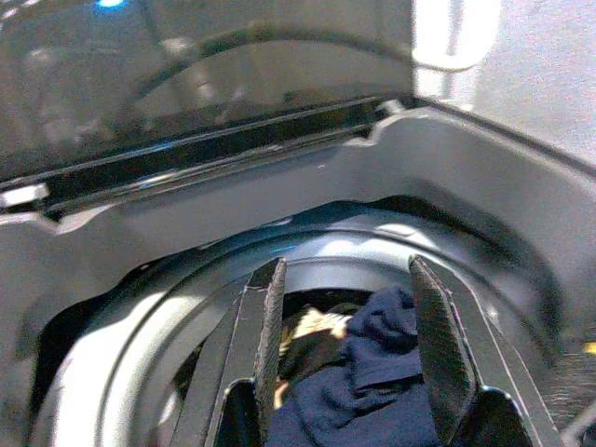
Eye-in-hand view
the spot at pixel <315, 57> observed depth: 38 centimeters
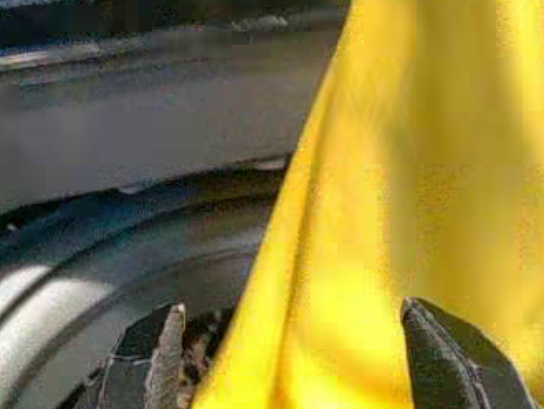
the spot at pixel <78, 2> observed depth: 34 centimeters
